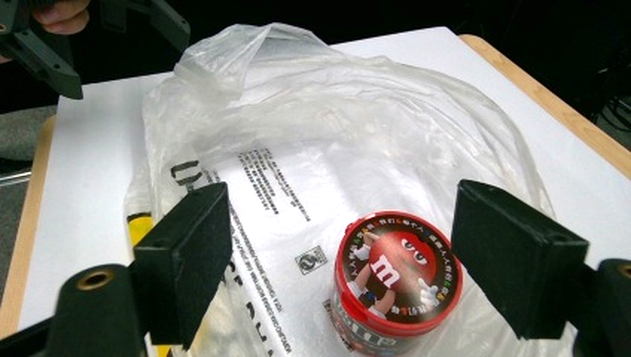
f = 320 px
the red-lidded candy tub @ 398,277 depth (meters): 0.16
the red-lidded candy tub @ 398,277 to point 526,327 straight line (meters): 0.09
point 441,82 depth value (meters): 0.21
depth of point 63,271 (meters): 0.23
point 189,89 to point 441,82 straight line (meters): 0.20
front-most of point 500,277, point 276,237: point 500,277
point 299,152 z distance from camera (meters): 0.31
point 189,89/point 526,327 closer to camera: point 526,327
